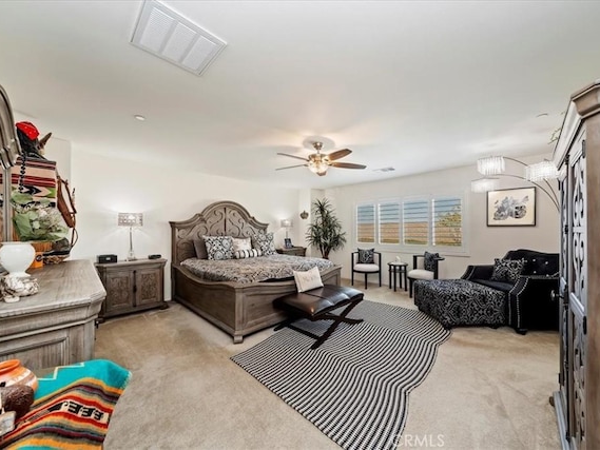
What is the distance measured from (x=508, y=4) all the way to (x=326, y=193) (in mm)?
5774

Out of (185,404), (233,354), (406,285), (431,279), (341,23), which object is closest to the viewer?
(341,23)

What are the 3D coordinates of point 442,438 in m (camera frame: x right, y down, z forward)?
(0.93, 1.39, 1.57)

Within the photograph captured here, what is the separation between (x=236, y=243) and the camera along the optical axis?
4.95m

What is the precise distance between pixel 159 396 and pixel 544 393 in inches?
122

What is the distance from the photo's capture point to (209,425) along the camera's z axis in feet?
5.77

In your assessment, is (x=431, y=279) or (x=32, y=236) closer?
(x=32, y=236)

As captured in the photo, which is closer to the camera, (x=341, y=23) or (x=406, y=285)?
(x=341, y=23)

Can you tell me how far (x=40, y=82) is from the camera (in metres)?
2.05

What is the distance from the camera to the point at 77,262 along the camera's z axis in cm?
216

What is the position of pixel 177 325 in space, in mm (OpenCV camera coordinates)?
(-1678, 1386, 3529)

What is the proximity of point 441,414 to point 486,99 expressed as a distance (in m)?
2.63

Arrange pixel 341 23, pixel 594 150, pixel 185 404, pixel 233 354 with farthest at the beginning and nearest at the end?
pixel 233 354 > pixel 185 404 > pixel 341 23 > pixel 594 150

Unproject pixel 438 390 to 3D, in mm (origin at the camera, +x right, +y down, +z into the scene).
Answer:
(1156, 1378, 2017)

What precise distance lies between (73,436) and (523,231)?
215 inches

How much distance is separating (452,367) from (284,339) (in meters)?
1.79

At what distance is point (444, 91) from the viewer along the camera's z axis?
6.71 feet

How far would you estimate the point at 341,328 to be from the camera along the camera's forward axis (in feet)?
10.7

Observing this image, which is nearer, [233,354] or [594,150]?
[594,150]

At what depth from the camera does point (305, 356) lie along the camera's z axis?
260cm

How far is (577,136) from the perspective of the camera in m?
1.02

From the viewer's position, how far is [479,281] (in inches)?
143

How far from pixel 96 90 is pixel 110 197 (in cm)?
251
